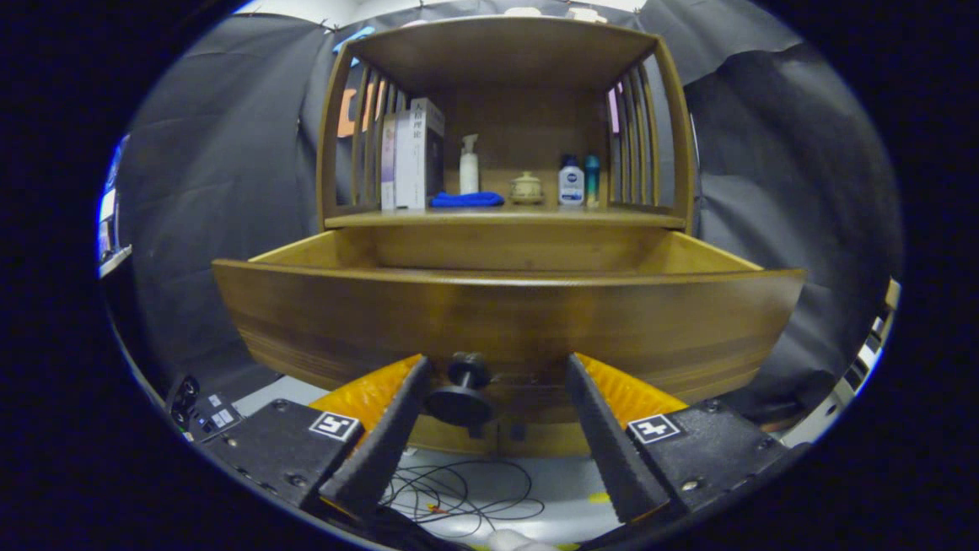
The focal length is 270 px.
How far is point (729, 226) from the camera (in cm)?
67.9
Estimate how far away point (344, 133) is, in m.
0.926
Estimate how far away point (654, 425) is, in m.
0.061
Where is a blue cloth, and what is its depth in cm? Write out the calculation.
Pixel: (473, 200)
Endpoints: (433, 199), (503, 199)
Size in pixels = 503 - 433 = 70 px
Real size ≈ 14.6 cm
Depth = focal length · real size / size in pixels = 270 · 14.6 / 70 = 56.3 cm
